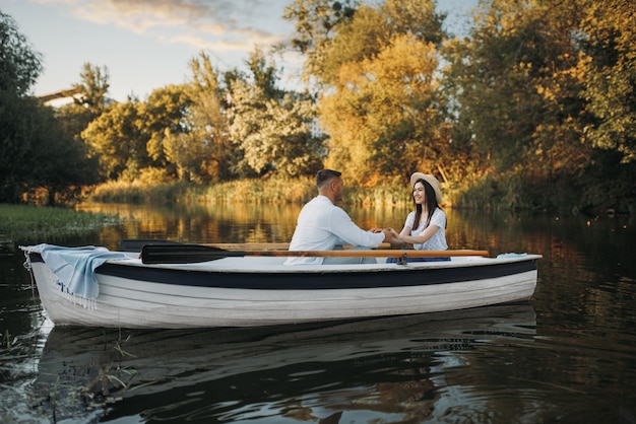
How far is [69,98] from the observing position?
62375 millimetres

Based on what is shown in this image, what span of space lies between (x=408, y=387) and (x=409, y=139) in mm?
28304

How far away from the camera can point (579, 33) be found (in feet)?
69.4

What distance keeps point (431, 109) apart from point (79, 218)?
754 inches

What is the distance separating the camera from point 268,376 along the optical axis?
4.45m

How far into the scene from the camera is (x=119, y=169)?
5294cm

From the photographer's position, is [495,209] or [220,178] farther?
[220,178]

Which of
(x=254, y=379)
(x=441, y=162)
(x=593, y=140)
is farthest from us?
(x=441, y=162)

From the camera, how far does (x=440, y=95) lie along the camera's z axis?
98.5 ft

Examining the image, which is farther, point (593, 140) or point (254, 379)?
point (593, 140)

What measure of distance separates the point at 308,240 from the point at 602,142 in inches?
574

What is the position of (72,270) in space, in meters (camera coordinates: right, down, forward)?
(-2.15, 0.51, 5.22)

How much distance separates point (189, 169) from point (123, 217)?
897 inches

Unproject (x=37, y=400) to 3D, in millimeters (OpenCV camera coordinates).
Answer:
(-1837, 1232, 3893)

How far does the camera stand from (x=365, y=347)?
206 inches

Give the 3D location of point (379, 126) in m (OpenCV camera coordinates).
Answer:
(3.26, -4.55, 31.58)

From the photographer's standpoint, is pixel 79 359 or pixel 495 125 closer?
pixel 79 359

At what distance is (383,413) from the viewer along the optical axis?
3705 millimetres

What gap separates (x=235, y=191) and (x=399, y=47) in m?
14.1

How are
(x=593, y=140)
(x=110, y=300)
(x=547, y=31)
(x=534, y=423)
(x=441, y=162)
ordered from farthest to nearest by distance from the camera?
(x=441, y=162) > (x=547, y=31) > (x=593, y=140) > (x=110, y=300) > (x=534, y=423)

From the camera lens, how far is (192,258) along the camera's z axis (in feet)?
18.3

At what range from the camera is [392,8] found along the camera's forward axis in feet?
113

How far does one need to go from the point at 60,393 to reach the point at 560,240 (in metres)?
12.1
